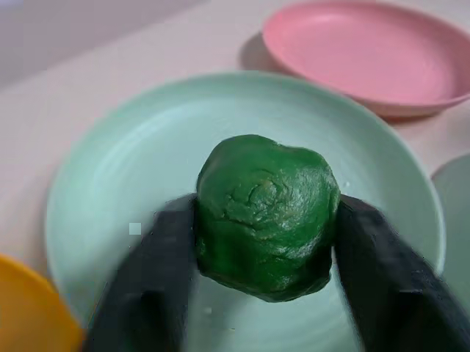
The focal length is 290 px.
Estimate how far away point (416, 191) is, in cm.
16.6
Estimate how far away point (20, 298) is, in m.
0.128
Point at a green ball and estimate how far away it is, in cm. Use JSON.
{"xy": [268, 194], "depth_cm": 8.0}
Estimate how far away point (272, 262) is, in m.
0.078
